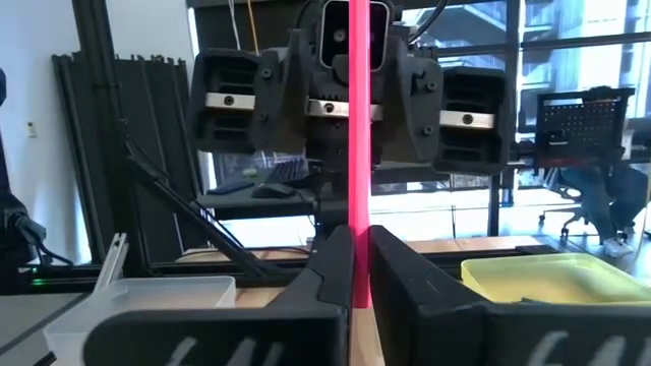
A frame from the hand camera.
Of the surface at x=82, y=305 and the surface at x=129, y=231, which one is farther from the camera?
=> As for the surface at x=129, y=231 and the surface at x=82, y=305, the farther away is the surface at x=129, y=231.
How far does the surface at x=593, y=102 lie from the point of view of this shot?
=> From the viewpoint of this photo, the surface at x=593, y=102 is 1.8 m away.
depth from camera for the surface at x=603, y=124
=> The depth at the surface at x=603, y=124 is 1.9 m.
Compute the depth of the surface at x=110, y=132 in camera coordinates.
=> Along the camera's viewing axis, the surface at x=110, y=132 is 0.5 m out.
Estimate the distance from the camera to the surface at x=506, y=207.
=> The picture puts the surface at x=506, y=207 at a depth of 3.2 m.
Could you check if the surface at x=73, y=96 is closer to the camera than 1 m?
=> nope
